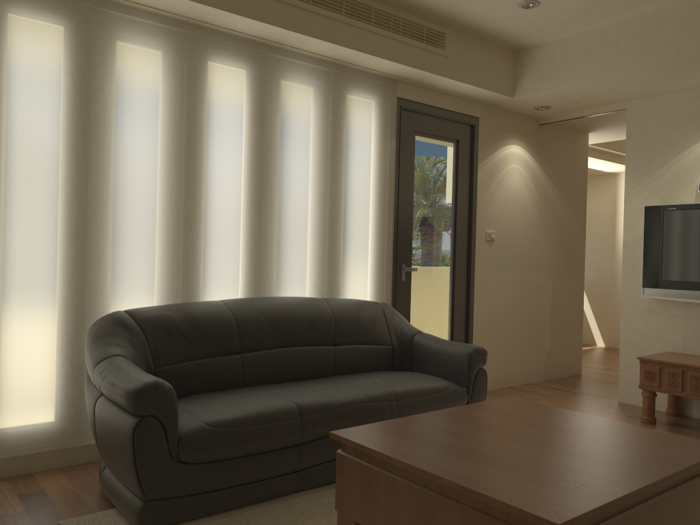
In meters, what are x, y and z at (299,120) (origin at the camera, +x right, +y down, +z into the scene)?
(-0.35, -0.98, 4.20)

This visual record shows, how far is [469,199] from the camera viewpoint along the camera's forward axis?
5390 mm

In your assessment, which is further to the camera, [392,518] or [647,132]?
[647,132]

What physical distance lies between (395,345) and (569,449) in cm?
198

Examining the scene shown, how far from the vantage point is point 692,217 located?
471 centimetres

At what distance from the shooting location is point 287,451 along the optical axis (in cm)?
298

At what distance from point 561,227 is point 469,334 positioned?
5.70ft

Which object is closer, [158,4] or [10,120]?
[10,120]

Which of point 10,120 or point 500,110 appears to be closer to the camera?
point 10,120

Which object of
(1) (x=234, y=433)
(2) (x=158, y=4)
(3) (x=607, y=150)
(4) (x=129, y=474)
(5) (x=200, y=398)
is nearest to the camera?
(4) (x=129, y=474)

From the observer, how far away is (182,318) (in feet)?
10.9

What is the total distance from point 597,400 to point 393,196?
2.57m

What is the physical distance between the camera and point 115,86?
3421mm

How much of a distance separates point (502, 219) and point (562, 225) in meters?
0.98

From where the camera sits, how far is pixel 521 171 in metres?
5.81

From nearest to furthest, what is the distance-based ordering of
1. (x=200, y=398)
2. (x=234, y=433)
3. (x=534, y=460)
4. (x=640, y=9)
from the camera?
1. (x=534, y=460)
2. (x=234, y=433)
3. (x=200, y=398)
4. (x=640, y=9)

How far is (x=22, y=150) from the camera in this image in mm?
3137

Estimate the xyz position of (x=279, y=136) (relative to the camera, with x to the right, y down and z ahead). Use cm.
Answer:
(-48, -85, 410)

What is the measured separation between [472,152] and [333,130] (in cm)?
157

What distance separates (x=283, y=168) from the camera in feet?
13.5

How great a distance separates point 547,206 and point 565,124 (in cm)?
87

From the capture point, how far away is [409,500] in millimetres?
2122

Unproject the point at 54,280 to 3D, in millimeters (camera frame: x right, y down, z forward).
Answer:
(-1584, 97, 3248)
